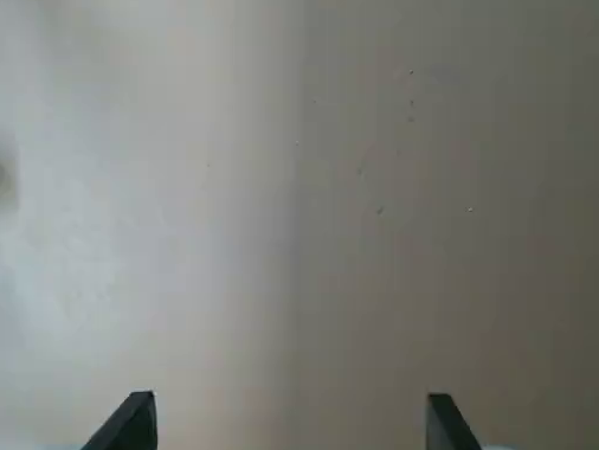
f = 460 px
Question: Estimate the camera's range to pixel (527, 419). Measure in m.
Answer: 0.589 m

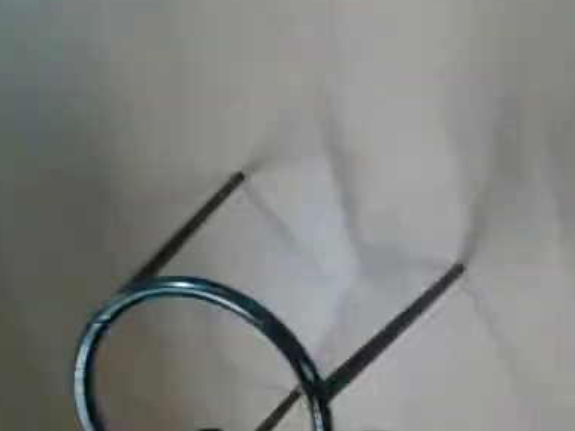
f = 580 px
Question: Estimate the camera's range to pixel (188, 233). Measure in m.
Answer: 0.297 m

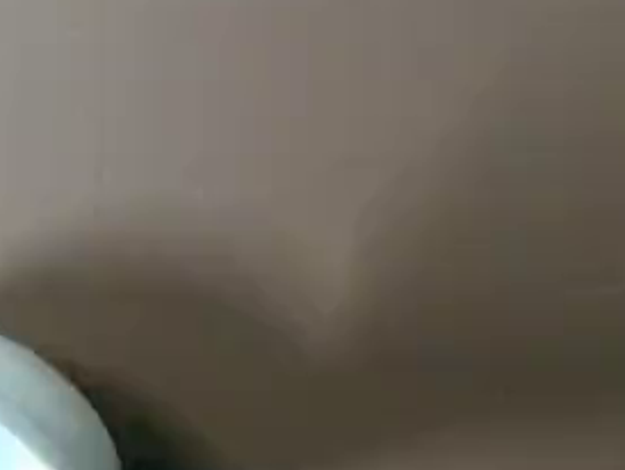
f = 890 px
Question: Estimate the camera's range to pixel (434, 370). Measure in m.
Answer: 0.157 m

